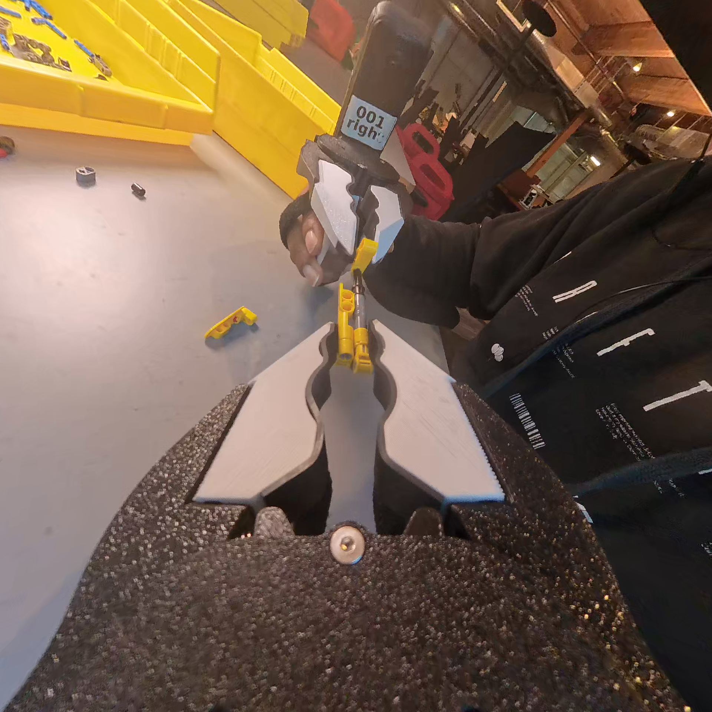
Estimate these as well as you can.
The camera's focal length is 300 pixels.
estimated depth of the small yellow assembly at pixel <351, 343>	14 cm
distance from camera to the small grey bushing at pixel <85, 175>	25 cm
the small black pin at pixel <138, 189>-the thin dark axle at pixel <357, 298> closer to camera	the thin dark axle
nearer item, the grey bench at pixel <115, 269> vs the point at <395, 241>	the grey bench at pixel <115, 269>
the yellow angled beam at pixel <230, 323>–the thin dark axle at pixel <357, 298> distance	13 cm
